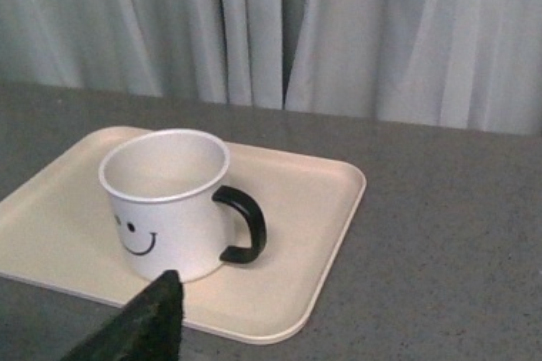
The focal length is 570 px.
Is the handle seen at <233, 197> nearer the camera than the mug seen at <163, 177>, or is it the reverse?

The handle, by the look of it.

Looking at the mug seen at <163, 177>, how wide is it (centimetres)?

I'd put it at 8.6 centimetres.

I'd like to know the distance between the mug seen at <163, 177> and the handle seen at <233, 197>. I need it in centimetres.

approx 9.1 centimetres

